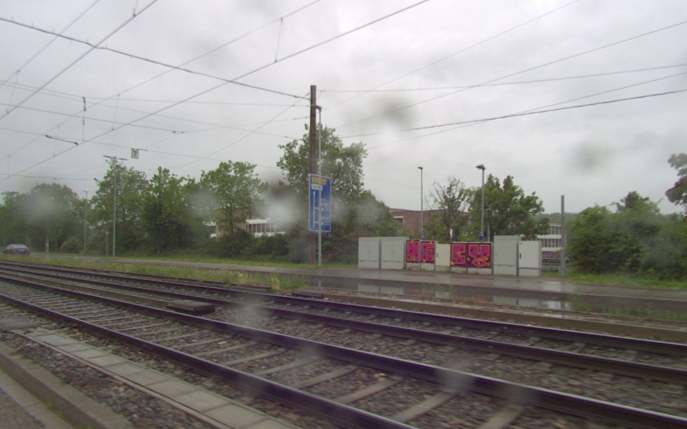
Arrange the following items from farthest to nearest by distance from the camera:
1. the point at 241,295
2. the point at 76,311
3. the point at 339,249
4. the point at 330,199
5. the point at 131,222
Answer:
1. the point at 131,222
2. the point at 339,249
3. the point at 330,199
4. the point at 241,295
5. the point at 76,311

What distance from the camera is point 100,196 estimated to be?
66136 millimetres

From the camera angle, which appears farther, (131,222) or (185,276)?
(131,222)

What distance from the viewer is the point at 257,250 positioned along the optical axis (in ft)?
163

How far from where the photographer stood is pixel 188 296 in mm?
11579

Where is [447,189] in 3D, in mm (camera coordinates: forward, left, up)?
(50457, -11873, 2792)

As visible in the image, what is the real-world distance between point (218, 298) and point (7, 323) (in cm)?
568

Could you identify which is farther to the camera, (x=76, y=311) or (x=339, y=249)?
(x=339, y=249)

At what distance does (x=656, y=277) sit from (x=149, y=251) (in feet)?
194

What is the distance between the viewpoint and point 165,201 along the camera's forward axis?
5755cm

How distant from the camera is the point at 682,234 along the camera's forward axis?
15.5 m

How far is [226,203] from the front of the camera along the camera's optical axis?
164 feet

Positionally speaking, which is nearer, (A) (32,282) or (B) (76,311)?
(B) (76,311)

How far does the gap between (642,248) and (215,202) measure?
44.6 metres

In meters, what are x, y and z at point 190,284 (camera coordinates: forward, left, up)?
(15.95, 5.45, -2.44)

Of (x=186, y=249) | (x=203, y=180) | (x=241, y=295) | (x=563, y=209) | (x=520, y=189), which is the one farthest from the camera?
(x=186, y=249)

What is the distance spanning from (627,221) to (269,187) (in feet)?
141

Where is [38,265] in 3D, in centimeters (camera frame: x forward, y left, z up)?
(3015, 2036, -333)

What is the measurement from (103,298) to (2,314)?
2099 millimetres

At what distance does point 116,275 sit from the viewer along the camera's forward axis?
20595mm

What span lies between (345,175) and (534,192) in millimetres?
18512

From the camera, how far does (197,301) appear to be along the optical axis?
11.3 metres

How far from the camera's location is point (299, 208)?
45010mm
